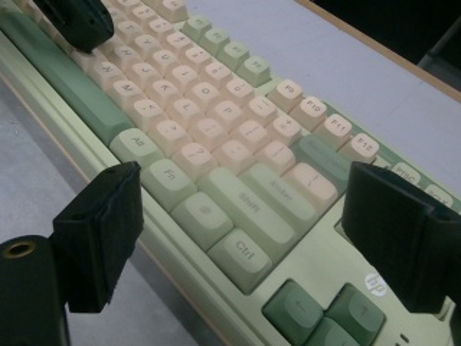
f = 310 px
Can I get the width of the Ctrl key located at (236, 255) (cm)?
roughly 2.1 centimeters
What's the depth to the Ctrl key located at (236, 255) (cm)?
roughly 12.4 centimeters
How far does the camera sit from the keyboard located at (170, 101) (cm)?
roughly 17.4 centimeters
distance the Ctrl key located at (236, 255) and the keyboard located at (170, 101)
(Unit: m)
roughly 0.094 meters
